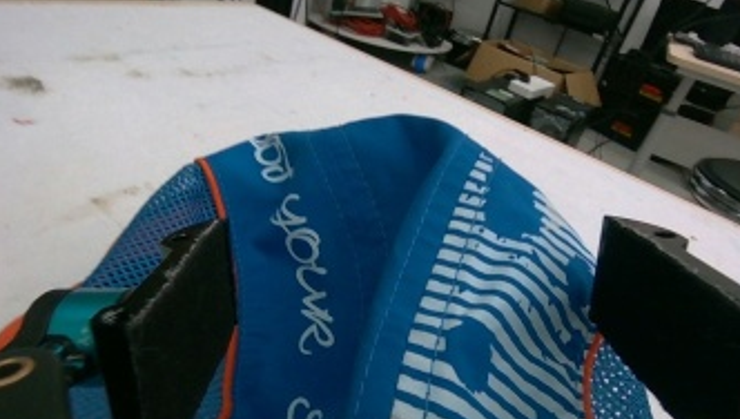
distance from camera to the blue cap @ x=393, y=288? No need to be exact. ~0.08 m
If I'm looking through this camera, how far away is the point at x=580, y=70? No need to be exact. ~2.68 m
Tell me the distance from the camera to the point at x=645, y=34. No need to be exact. ~2.76 m
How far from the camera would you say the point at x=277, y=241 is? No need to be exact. ~0.14 m
